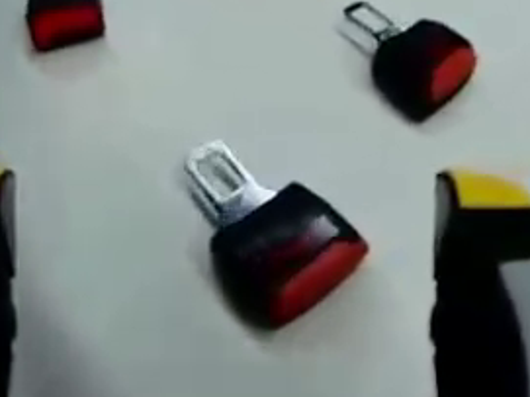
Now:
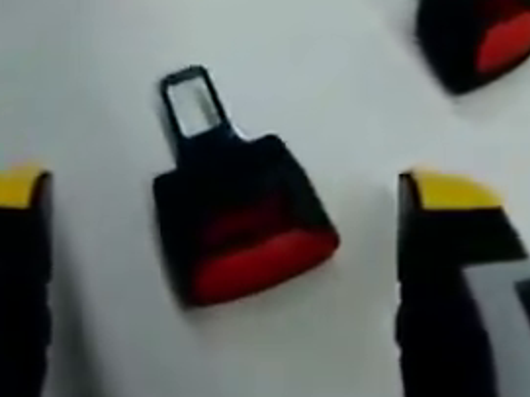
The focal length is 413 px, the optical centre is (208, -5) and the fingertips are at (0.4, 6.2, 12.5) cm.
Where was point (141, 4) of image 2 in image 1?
[135, 98]
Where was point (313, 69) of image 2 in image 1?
[301, 128]
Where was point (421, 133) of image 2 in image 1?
[399, 160]
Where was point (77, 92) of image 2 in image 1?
[100, 183]
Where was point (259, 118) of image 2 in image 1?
[277, 176]
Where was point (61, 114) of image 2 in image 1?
[91, 205]
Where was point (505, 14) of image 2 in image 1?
[445, 55]
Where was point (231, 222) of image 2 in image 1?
[286, 253]
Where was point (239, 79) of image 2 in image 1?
[248, 149]
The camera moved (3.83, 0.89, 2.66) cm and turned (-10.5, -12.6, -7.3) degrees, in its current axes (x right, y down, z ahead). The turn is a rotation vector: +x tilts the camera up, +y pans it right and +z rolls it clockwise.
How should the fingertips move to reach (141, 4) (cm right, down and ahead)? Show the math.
Same point in image 1: (135, 98)
Lens distortion: small
With the camera's turn undone = (135, 98) rotated by (10.5, 12.6, 7.3) degrees = (220, 15)
Shift in x = 220 − 141 = 79 px
Pixels from centre = 220 − 208 = 12 px
Depth = (focal length × move right − pixels from centre × move ahead) / shift = (413 × 3.83 − 12 × 2.66) / 79 = (1581.79 − 31.92) / 79 = 1549.87 / 79 = 19.6 cm
Right of the camera = (x − centre x) × depth / focal length = (141 − 208) × 19.6 / 413 = -3.2 cm
Down from the camera = (y − centre y) × depth / focal length = (4 − (-5)) × 19.6 / 413 = 0.4 cm
Offset = (right, down, depth) − fingertips = (-3.2, 0.4, 19.6) − (0.4, 6.2, 12.5) = (-3.6, -5.8, 7.1) cm
Between the fingers? no
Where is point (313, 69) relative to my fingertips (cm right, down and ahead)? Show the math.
Same point in image 1: (301, 128)
Lens distortion: small
With the camera's turn undone = (301, 128) rotated by (10.5, 12.6, 7.3) degrees = (382, 71)
Shift in x = 382 − 313 = 69 px
Pixels from centre = 382 − 208 = 174 px
Depth = (focal length × move right − pixels from centre × move ahead) / shift = (413 × 3.83 − 174 × 2.66) / 69 = (1581.79 − 462.84) / 69 = 1118.95 / 69 = 16.2 cm
Right of the camera ≈ 4.3 cm
Down from the camera ≈ 3.0 cm
Offset = (right, down, depth) − fingertips = (4.3, 3.0, 16.2) − (0.4, 6.2, 12.5) = (3.9, -3.2, 3.7) cm
Between the fingers? no
